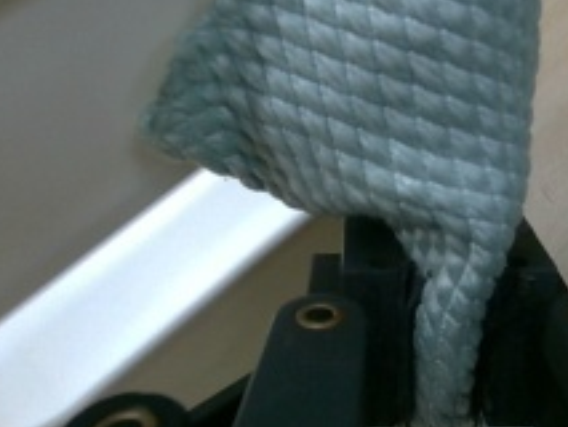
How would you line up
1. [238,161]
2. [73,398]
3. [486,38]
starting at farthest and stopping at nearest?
1. [73,398]
2. [238,161]
3. [486,38]

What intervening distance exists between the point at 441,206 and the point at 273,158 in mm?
26

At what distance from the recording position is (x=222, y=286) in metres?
0.192

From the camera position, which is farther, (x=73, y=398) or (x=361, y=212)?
(x=73, y=398)

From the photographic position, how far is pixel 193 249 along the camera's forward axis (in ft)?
0.658

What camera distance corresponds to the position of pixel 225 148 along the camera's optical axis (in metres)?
0.090

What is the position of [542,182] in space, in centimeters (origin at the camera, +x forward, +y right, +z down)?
(18.6, 8.8, -1.0)

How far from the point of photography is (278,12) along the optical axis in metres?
0.075

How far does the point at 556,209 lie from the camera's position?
180 mm

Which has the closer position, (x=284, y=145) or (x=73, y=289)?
(x=284, y=145)

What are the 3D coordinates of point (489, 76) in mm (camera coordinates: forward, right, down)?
(72, 27, -18)

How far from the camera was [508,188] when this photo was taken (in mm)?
76

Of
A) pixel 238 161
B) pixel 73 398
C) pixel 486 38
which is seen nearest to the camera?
pixel 486 38

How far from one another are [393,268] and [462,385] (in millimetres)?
20

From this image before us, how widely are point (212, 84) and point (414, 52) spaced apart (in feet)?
0.099

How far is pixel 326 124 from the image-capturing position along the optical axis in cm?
7.9

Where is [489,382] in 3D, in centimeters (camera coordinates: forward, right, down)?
(7.7, 2.8, 2.3)

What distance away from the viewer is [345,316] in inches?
2.82

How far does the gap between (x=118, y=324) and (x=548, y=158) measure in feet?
0.500

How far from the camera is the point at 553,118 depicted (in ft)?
0.647

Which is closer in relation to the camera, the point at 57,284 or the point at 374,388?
the point at 374,388

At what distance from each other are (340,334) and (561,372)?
1.00 inches
